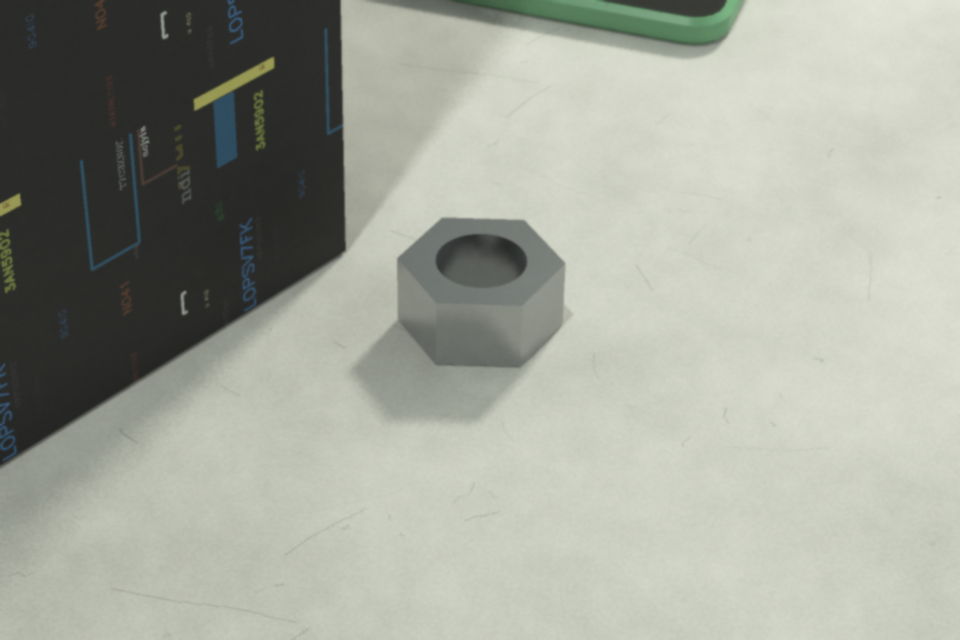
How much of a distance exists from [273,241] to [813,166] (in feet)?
0.462

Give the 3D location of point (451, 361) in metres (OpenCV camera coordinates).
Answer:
(-0.006, 0.009, 0.528)

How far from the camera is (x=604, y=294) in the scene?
0.550 m

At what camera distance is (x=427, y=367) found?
528 mm

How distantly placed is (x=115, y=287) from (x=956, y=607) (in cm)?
18.3

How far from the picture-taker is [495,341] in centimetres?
52.4

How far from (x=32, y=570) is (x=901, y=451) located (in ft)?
0.593

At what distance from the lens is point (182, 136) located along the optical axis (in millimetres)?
499

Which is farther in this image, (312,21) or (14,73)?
(312,21)

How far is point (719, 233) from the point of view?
0.570 meters

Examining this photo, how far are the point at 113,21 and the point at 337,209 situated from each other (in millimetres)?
97

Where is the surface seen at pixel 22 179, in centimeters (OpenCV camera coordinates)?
(-8.8, -2.7, 46.8)

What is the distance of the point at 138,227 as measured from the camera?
1.641ft

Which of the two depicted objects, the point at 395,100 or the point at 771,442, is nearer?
the point at 771,442

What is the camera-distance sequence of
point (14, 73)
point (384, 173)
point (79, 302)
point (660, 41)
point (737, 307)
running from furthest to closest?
1. point (660, 41)
2. point (384, 173)
3. point (737, 307)
4. point (79, 302)
5. point (14, 73)

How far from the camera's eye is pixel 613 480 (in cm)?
49.9

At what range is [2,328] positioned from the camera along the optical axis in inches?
18.94
